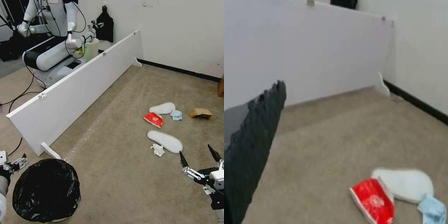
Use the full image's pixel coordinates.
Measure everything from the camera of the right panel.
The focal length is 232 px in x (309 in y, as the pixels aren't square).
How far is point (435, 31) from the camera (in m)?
1.62
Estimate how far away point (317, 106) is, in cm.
127.9
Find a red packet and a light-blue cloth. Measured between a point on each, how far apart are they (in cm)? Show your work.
Red packet: at (374, 204), depth ~ 75.2 cm
Light-blue cloth: at (433, 212), depth ~ 80.7 cm
Difference in the image plane ~ 21.6 cm
Depth difference = 80.7 - 75.2 = 5.5 cm
Straight-line distance = sqrt(difference in the image plane**2 + depth difference**2) = sqrt(21.6**2 + 5.5**2) = 22.3 cm
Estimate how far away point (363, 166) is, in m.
0.96
